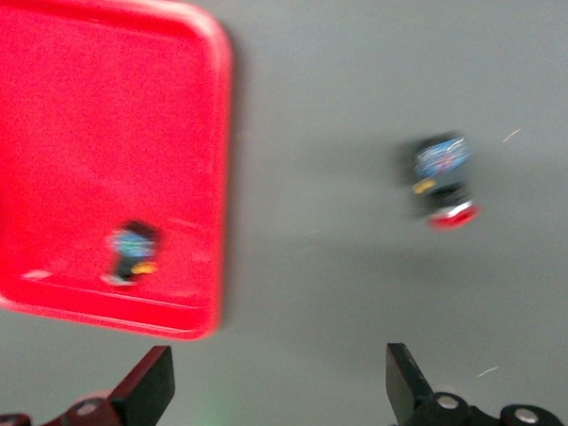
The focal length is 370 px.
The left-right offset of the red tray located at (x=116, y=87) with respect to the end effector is 6.2 inches left.
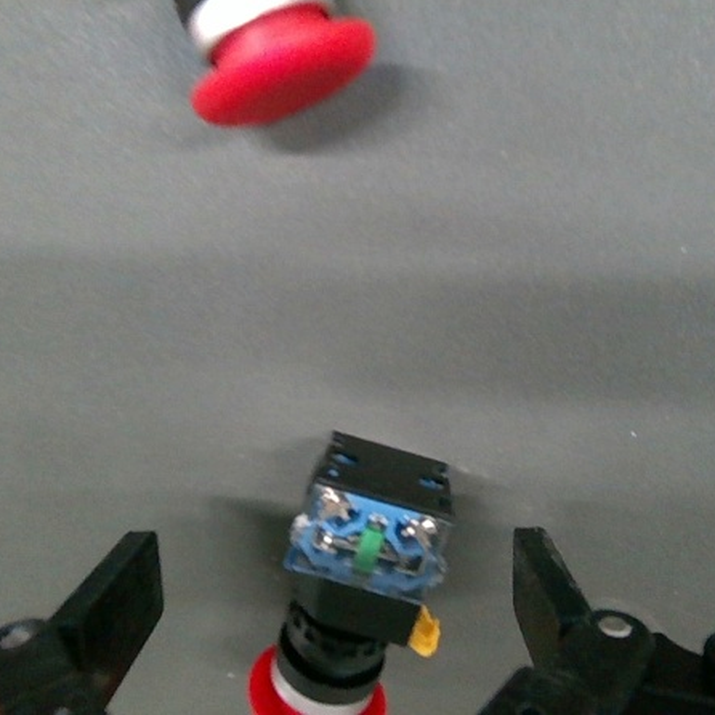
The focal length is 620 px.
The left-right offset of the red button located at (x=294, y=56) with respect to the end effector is 0.2 inches left.
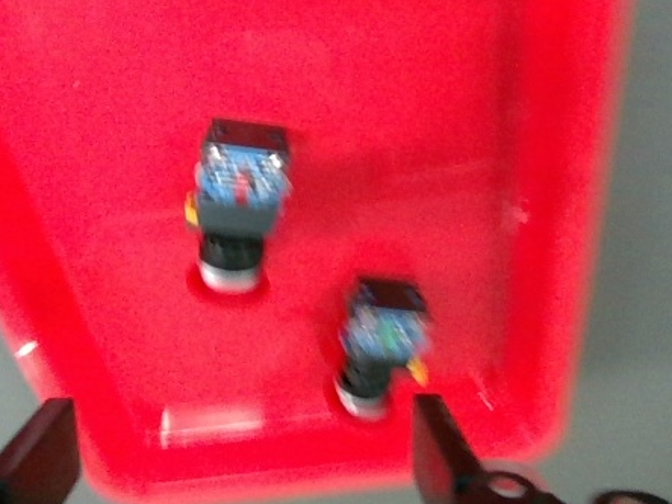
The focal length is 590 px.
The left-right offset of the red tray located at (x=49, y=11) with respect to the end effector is 3.1 inches left.
